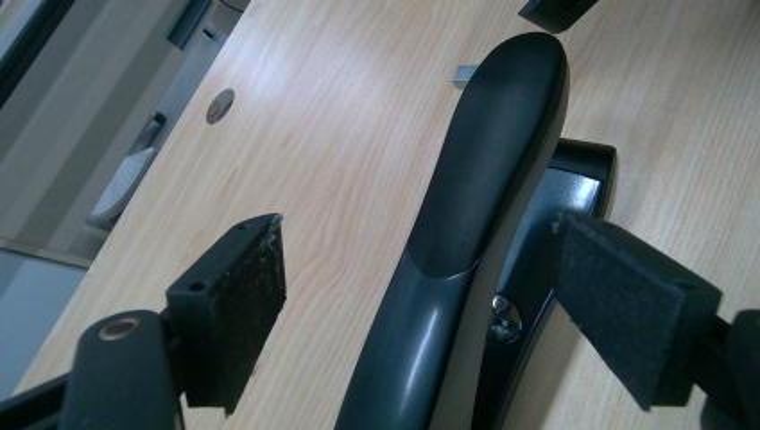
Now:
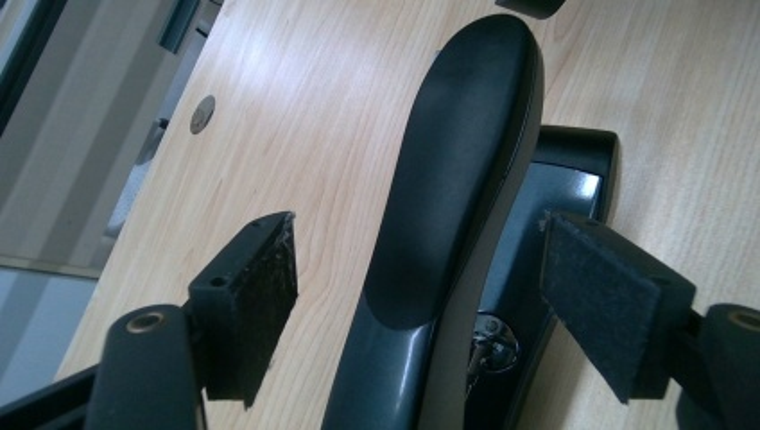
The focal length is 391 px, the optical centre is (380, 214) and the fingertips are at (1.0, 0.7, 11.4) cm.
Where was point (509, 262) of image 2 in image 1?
[517, 251]
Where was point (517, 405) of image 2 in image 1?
[516, 374]
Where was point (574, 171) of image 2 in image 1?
[578, 176]
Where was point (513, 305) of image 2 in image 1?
[518, 286]
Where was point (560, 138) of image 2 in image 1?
[567, 149]
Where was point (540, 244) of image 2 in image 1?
[552, 245]
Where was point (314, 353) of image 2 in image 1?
[324, 330]
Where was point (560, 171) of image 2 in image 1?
[566, 175]
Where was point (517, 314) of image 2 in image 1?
[521, 294]
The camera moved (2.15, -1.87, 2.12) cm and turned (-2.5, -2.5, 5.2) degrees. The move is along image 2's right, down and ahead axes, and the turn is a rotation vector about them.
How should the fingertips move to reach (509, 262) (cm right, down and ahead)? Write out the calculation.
In image 1: (517, 251)
Lens distortion: small
Corrected for the turn = (517, 251) rotated by (2.5, 2.5, -5.2) degrees = (538, 221)
Parallax in y = 221 - 262 = -41 px
Pixels from centre = 221 - 214 = 7 px
Depth = (focal length * move down - pixels from centre * move ahead) / parallax = (391 * (-1.87) - 7 * 2.12) / (-41) = (-731.17 - 14.84) / (-41) = -746.01 / (-41) = 18.2 cm
Right of the camera = (x - centre x) * depth / focal length = (509 - 380) * 18.2 / 391 = 6.0 cm
Down from the camera = (y - centre y) * depth / focal length = (262 - 214) * 18.2 / 391 = 2.2 cm
Offset = (right, down, depth) - fingertips = (6.0, 2.2, 18.2) - (1.0, 0.7, 11.4) = (5.0, 1.5, 6.8) cm
If I closed now, would that point be between the fingertips? no
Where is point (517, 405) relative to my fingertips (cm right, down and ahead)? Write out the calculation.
In image 1: (516, 374)
Lens distortion: small
Corrected for the turn = (516, 374) rotated by (2.5, 2.5, -5.2) degrees = (546, 343)
Parallax in y = 343 - 405 = -62 px
Pixels from centre = 343 - 214 = 129 px
Depth = (focal length * move down - pixels from centre * move ahead) / parallax = (391 * (-1.87) - 129 * 2.12) / (-62) = (-731.17 - 273.48) / (-62) = -1004.65 / (-62) = 16.2 cm
Right of the camera = (x - centre x) * depth / focal length = (517 - 380) * 16.2 / 391 = 5.7 cm
Down from the camera = (y - centre y) * depth / focal length = (405 - 214) * 16.2 / 391 = 7.9 cm
Offset = (right, down, depth) - fingertips = (5.7, 7.9, 16.2) - (1.0, 0.7, 11.4) = (4.7, 7.2, 4.8) cm
If I closed now, would that point be between the fingertips? no
